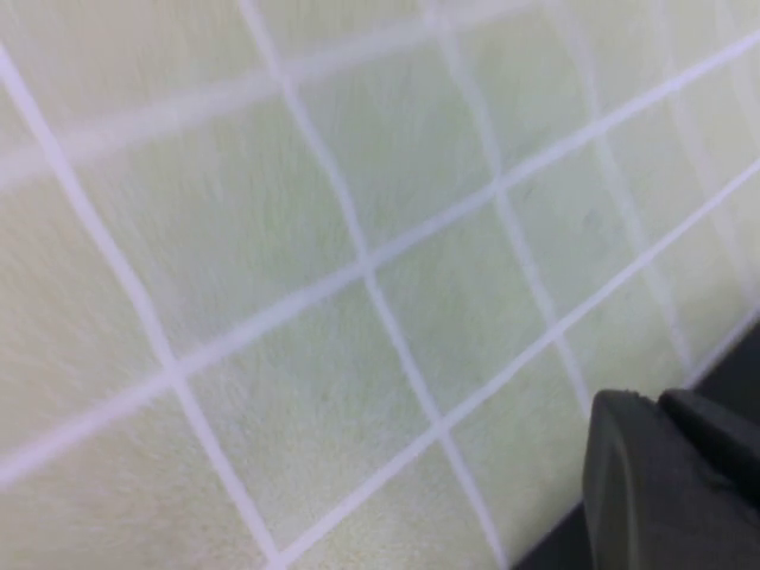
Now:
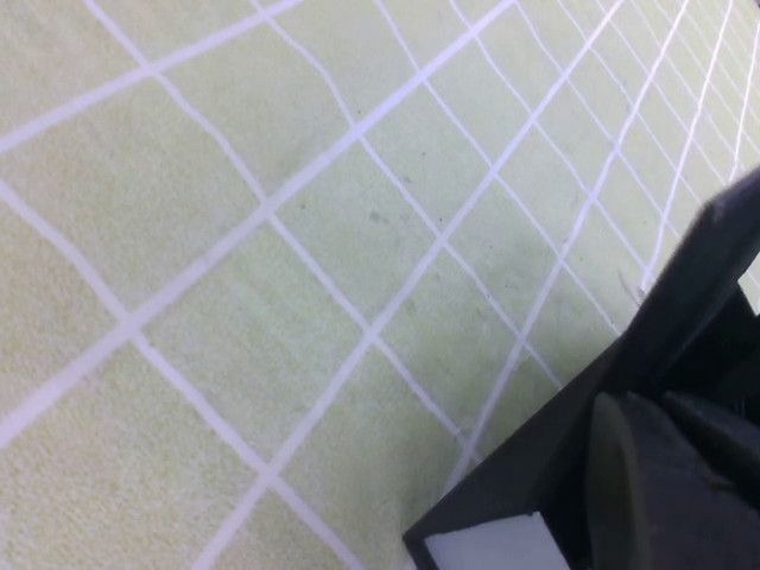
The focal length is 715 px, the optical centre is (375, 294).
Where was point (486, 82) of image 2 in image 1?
[731, 108]
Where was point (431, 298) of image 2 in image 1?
[619, 313]
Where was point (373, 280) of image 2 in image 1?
[572, 280]
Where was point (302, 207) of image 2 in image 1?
[529, 192]
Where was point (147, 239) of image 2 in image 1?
[396, 188]
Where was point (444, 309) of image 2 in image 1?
[628, 327]
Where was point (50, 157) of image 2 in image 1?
[339, 92]
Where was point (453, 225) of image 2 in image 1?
[659, 245]
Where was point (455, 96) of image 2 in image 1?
[698, 116]
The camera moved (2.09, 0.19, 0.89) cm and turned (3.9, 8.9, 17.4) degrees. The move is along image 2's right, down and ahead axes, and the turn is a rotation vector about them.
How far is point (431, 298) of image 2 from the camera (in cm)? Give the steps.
In image 1: (619, 313)
Lens distortion: small
Corrected for the turn = (619, 313) rotated by (-3.9, -8.9, -17.4) degrees = (504, 305)
Shift in x = 504 - 431 = 73 px
Pixels from centre = 504 - 375 = 129 px
Depth = (focal length * move right - pixels from centre * move ahead) / shift = (715 * 2.09 - 129 * 0.89) / 73 = (1494.35 - 114.81) / 73 = 1379.54 / 73 = 18.9 cm
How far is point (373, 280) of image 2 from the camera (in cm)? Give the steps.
In image 1: (572, 280)
Lens distortion: small
Corrected for the turn = (572, 280) rotated by (-3.9, -8.9, -17.4) degrees = (452, 288)
Shift in x = 452 - 373 = 79 px
Pixels from centre = 452 - 375 = 77 px
Depth = (focal length * move right - pixels from centre * move ahead) / shift = (715 * 2.09 - 77 * 0.89) / 79 = (1494.35 - 68.53) / 79 = 1425.82 / 79 = 18.0 cm
